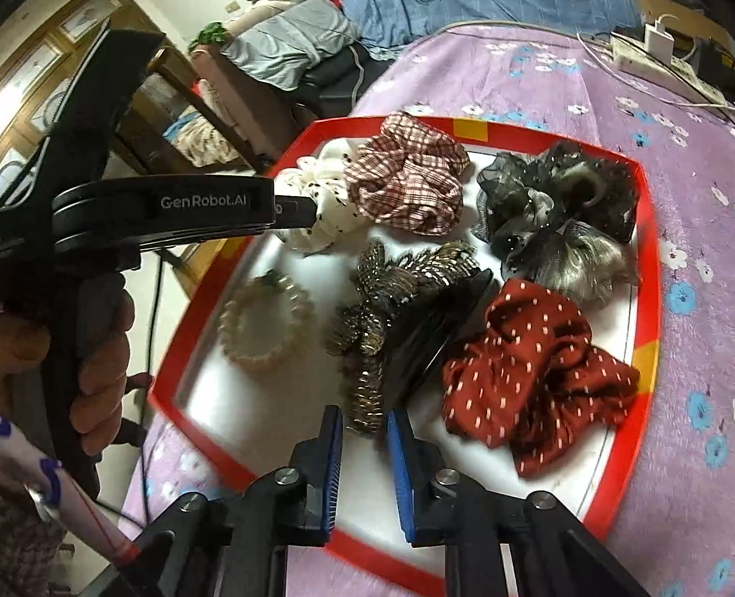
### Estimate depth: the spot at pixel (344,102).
About 117.1 cm.

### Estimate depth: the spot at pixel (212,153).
About 180.9 cm.

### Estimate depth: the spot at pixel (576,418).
About 9.9 cm.

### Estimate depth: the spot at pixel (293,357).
About 17.7 cm.

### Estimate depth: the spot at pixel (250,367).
About 18.0 cm.

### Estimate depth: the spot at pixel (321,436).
About 9.8 cm.

